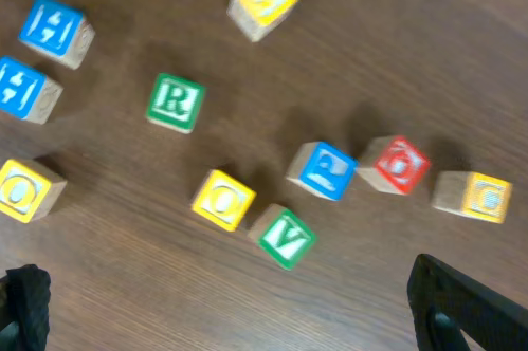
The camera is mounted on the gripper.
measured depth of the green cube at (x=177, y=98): 22cm
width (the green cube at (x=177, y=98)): 3cm
